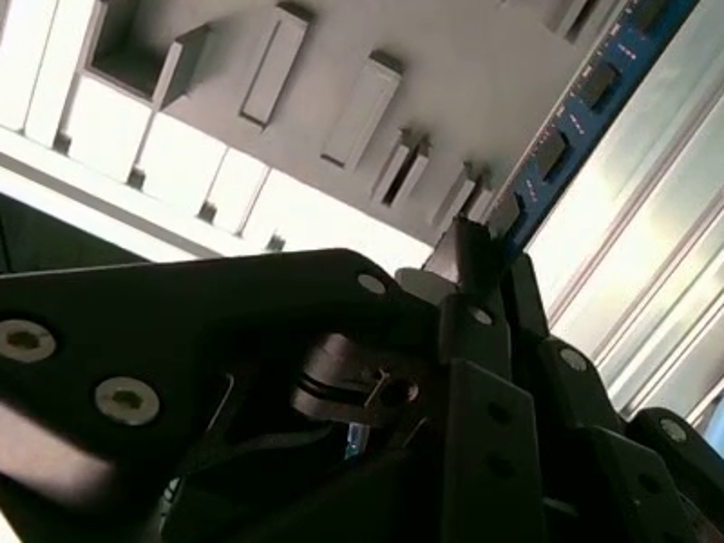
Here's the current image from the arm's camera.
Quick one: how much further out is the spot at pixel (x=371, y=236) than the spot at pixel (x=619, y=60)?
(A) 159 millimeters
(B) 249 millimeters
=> B
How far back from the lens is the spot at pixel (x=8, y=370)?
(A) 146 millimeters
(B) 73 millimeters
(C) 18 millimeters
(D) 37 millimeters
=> B
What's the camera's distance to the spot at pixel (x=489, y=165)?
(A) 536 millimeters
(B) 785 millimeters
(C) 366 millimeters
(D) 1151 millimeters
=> C
